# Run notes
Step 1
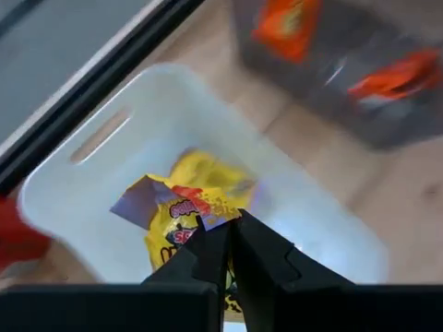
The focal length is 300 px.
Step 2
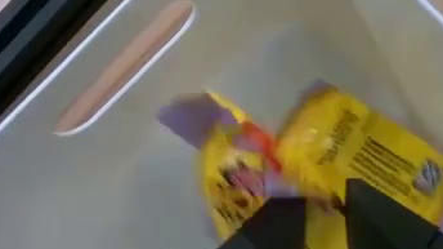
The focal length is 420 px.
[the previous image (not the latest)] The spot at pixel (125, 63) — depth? Its depth is about 27.1 centimeters.
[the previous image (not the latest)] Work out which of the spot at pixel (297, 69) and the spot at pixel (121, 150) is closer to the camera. Looks like the spot at pixel (121, 150).
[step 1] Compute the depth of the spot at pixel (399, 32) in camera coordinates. It's about 29.6 centimeters away.
